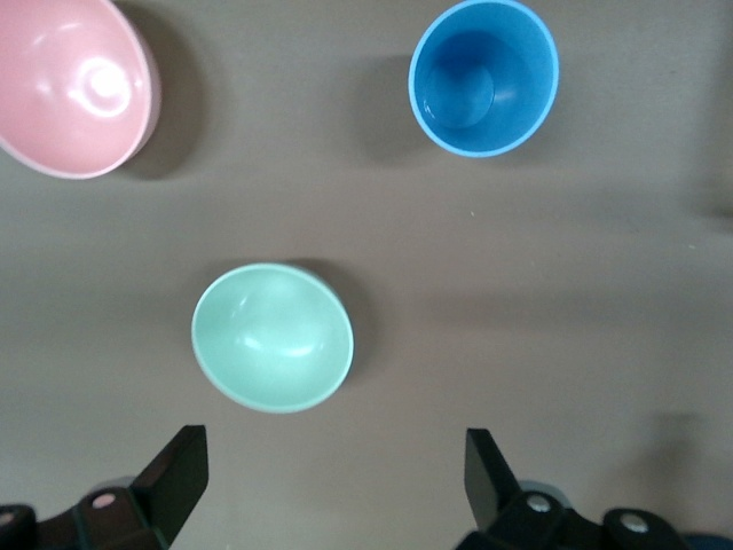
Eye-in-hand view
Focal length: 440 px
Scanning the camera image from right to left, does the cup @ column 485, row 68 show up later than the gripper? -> no
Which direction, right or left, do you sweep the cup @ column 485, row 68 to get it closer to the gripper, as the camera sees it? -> left
